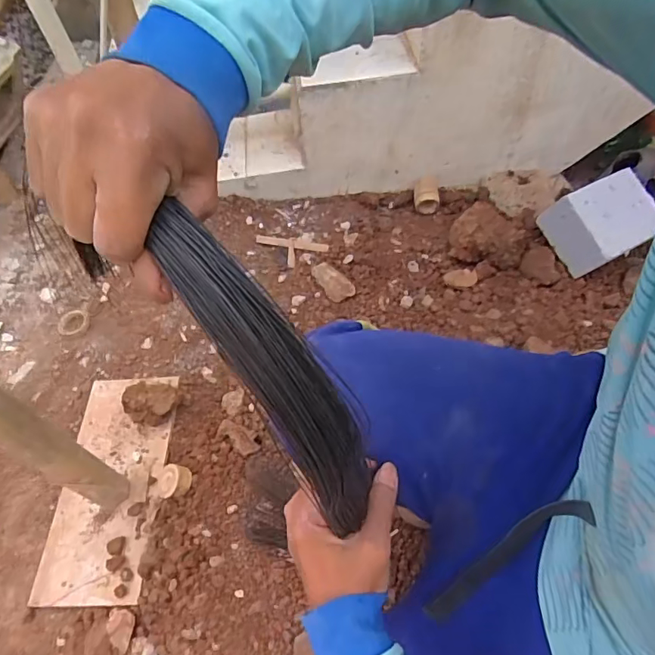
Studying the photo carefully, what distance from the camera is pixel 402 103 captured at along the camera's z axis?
3.350ft

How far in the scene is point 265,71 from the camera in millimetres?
269

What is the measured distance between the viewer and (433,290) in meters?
1.016

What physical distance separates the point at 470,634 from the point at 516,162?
1011 millimetres

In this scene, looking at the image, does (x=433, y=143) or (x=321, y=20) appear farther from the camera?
(x=433, y=143)

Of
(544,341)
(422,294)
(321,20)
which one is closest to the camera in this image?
(321,20)

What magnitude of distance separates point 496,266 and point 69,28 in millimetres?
1494

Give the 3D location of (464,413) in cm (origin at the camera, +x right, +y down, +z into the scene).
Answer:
(12.4, 7.8, 43.9)

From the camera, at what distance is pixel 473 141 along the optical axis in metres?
1.107

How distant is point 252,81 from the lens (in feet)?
0.872

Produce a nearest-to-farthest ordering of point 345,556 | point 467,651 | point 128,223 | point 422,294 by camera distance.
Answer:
point 128,223, point 345,556, point 467,651, point 422,294

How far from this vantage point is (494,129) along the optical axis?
1.088m

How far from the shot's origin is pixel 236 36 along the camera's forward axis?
0.822 ft

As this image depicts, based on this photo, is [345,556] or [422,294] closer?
[345,556]

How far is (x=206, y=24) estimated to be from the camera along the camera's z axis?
24.8cm

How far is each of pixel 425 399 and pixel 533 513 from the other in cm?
14.9

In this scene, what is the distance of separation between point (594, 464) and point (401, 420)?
155 millimetres

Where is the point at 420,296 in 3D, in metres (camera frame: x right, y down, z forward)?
(0.193, -0.065, 1.020)

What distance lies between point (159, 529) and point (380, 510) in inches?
21.48

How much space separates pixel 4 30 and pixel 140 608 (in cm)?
187.7

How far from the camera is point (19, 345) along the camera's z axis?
3.431 ft

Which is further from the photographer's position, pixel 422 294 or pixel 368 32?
pixel 422 294

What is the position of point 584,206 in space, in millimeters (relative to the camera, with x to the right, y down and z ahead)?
(493, -231, 946)
